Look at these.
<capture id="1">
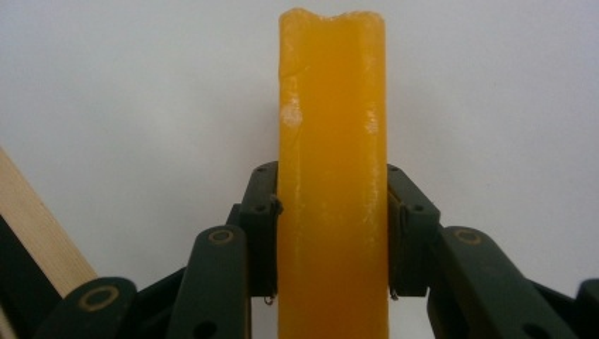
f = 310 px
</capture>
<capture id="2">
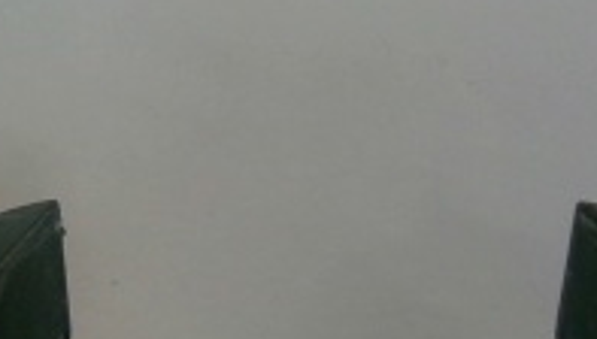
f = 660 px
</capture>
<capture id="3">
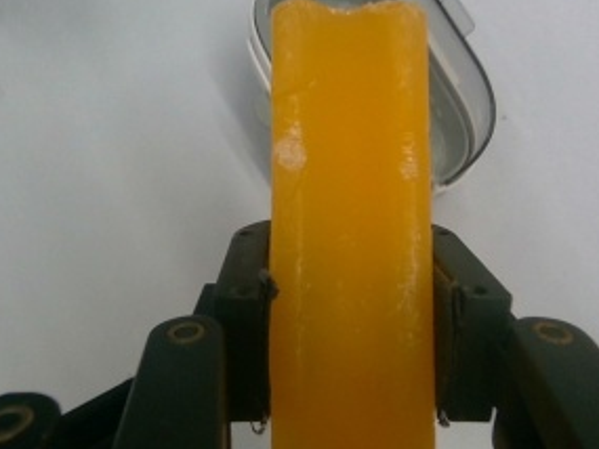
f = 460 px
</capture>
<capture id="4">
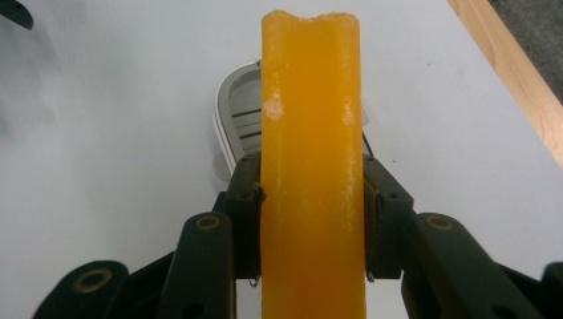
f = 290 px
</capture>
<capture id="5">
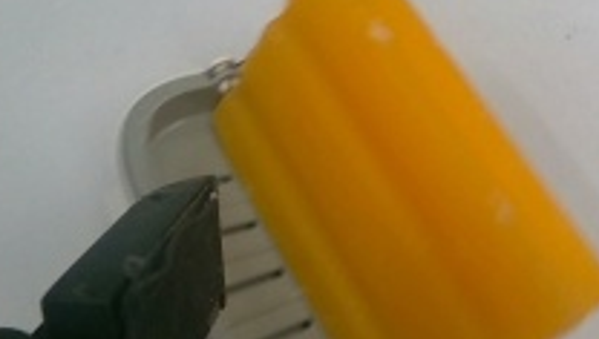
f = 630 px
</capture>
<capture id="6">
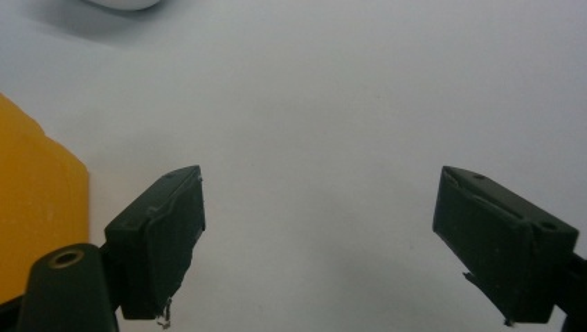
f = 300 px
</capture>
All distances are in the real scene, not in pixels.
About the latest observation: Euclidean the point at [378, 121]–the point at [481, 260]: 11.7 cm
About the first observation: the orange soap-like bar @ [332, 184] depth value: 8.2 cm
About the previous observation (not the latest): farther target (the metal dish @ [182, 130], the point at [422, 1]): the point at [422, 1]
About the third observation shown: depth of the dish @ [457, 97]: 20.5 cm
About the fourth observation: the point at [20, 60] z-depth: 24.1 cm
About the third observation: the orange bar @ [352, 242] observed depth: 8.3 cm
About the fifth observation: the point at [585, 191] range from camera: 22.0 cm
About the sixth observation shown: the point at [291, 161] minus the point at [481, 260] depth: 9.2 cm
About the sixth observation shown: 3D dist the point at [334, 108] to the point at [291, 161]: 4.6 cm
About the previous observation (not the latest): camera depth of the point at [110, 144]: 23.4 cm
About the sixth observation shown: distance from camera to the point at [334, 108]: 18.7 cm
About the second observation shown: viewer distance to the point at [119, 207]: 18.3 cm
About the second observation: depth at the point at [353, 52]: 21.5 cm
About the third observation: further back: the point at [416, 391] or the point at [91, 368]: the point at [91, 368]
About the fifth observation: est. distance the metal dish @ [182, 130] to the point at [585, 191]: 14.6 cm
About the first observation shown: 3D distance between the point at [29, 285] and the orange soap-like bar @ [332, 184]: 18.1 cm
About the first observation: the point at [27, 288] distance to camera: 16.1 cm
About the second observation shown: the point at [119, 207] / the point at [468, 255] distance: 9.7 cm
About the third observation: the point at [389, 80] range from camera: 8.5 cm
